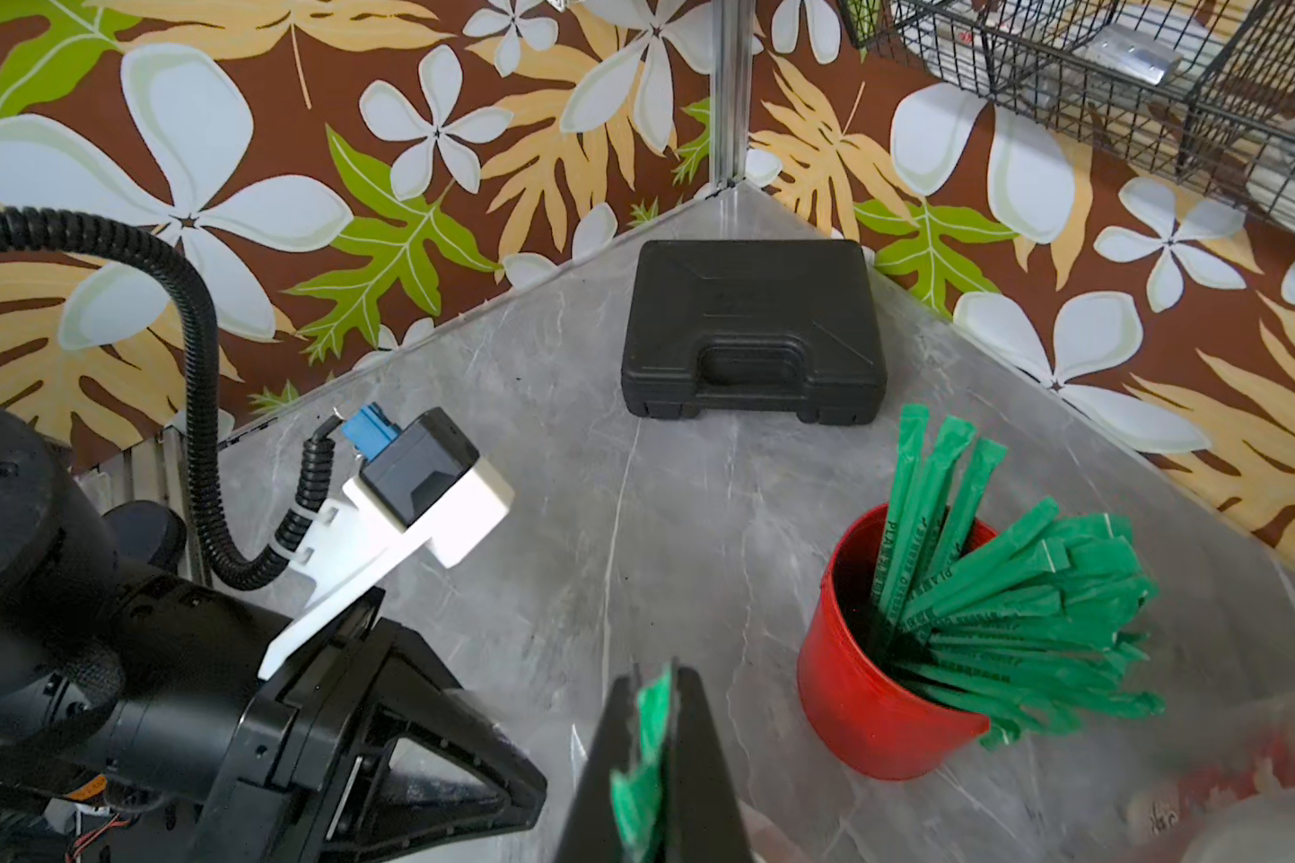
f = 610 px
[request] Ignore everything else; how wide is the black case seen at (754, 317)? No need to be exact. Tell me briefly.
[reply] About 23 centimeters.
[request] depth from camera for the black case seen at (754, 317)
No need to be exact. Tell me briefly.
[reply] Estimated at 56 centimeters.
